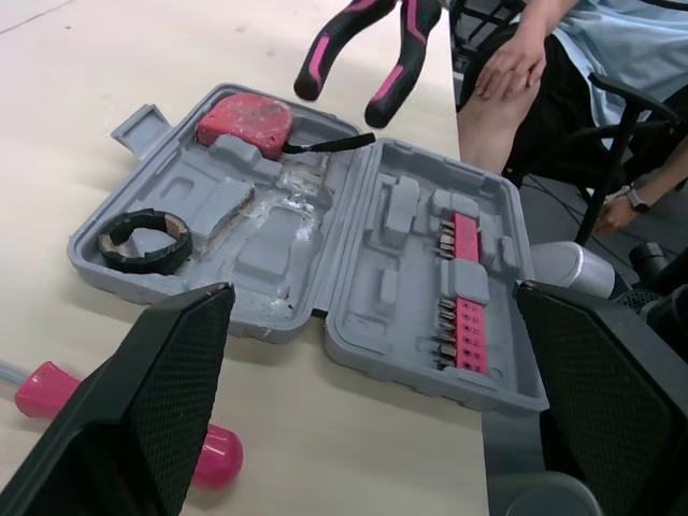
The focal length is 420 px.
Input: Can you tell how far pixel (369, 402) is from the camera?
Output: 8.0 inches
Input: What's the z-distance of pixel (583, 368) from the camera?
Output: 2.8 inches
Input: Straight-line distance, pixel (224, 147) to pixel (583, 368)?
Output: 10.0 inches
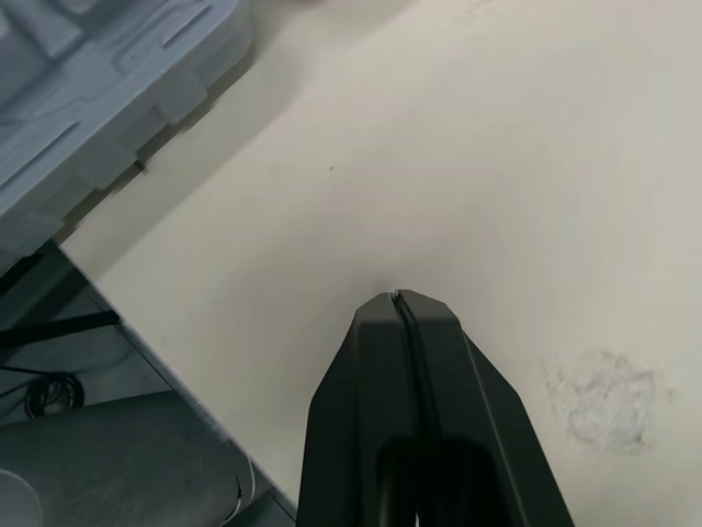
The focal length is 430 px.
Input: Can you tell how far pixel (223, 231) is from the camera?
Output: 4.8 inches
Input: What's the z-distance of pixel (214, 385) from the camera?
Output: 4.4 inches
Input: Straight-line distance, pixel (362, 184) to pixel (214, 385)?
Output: 2.7 inches
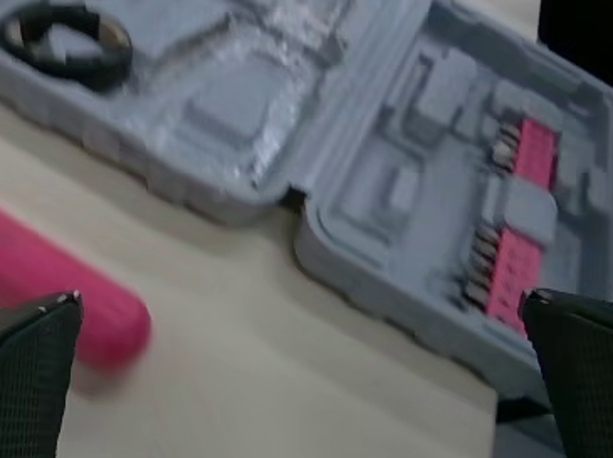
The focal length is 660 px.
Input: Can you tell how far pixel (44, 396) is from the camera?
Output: 3.3 inches
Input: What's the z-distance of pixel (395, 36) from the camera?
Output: 11.9 inches
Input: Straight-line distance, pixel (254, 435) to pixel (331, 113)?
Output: 4.9 inches
